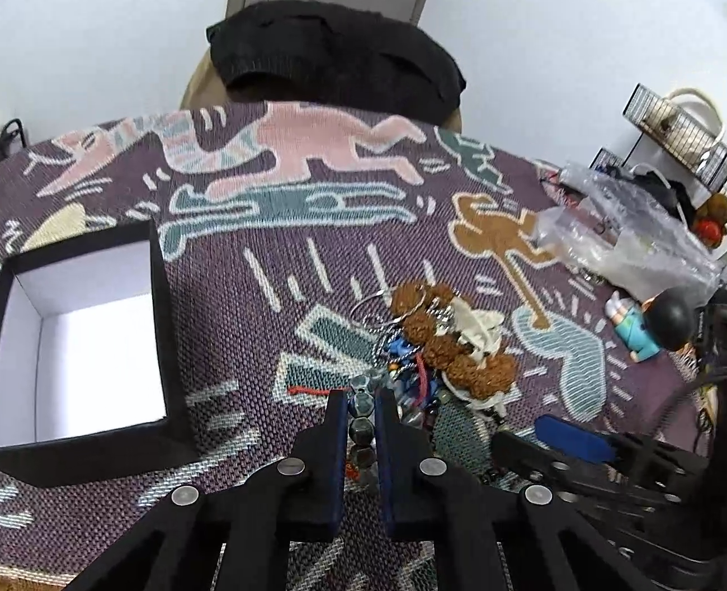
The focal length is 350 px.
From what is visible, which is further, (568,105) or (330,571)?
(568,105)

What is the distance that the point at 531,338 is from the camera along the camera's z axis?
25.3 centimetres

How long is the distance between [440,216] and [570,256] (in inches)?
5.68

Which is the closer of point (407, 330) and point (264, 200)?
point (407, 330)

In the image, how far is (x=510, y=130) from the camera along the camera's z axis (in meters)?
0.99

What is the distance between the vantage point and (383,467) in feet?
0.26

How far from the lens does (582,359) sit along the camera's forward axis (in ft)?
0.83

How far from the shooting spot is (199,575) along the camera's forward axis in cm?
4.8

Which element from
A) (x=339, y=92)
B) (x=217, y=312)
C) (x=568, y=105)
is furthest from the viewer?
(x=568, y=105)

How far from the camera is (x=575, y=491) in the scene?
0.11m

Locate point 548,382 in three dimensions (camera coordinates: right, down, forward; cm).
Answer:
(14.0, 6.4, 22.8)

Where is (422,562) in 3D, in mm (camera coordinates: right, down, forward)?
(30, 131, 130)

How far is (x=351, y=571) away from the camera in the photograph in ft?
0.40

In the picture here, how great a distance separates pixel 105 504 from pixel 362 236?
257mm

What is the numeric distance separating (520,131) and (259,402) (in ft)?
3.73

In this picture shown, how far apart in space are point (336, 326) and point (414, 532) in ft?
0.51

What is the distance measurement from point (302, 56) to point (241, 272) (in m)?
0.44

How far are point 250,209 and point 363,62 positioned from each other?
0.42 meters

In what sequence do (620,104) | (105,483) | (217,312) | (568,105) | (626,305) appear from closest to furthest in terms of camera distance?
1. (105,483)
2. (217,312)
3. (626,305)
4. (620,104)
5. (568,105)

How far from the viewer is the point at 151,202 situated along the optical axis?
9.72 inches

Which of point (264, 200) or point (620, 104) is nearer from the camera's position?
point (264, 200)

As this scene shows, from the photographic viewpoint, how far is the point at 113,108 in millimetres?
1071

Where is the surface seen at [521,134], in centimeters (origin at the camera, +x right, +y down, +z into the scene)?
(51.6, -53.1, 95.5)
